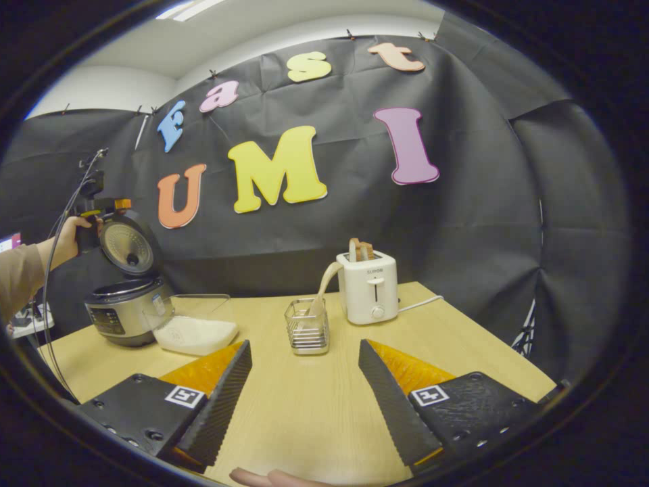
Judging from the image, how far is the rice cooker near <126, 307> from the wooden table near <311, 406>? 18.3 inches
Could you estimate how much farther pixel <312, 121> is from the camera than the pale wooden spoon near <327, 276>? 8.6 inches
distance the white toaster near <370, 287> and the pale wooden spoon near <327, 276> 3.9 inches
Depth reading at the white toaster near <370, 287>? 18.4 inches
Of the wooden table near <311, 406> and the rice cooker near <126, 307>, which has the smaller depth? the wooden table
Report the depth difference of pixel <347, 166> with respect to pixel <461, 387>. 23.9 inches
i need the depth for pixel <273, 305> 27.1 inches
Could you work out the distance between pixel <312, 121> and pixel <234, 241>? 22.8 inches
